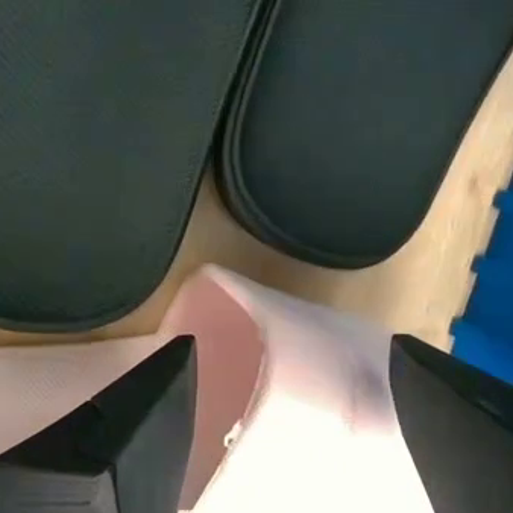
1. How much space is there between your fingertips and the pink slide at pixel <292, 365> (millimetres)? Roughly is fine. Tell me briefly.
4 millimetres from the fingertips.
